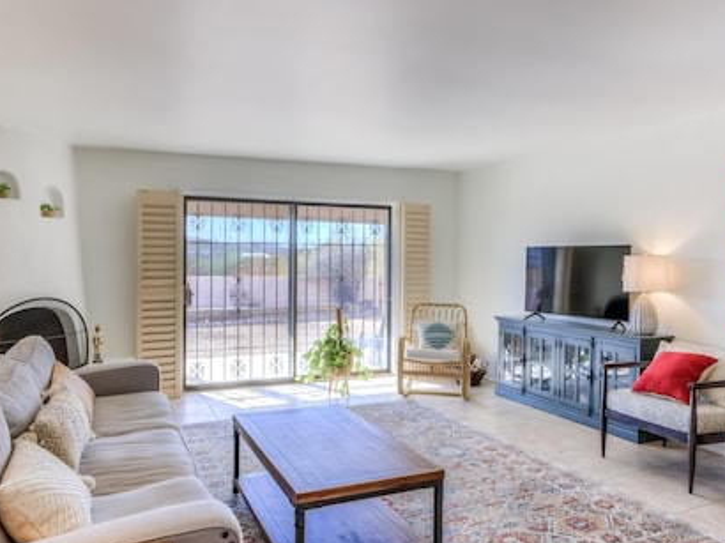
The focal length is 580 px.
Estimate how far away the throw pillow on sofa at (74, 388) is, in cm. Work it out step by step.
Edges: (57, 360), (93, 428)
True span ≈ 41.8 cm
Span in the image = √((93 − 57)² + (428 − 360)²) = 77 px
Depth = focal length × true span ÷ span in the image = 580 × 41.8 ÷ 77 = 314.9 cm
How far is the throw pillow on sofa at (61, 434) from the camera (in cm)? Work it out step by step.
Edges: (40, 407), (89, 443)
True span ≈ 24.5 cm
Span in the image = √((89 − 40)² + (443 − 407)²) = 61 px
Depth = focal length × true span ÷ span in the image = 580 × 24.5 ÷ 61 = 233.0 cm
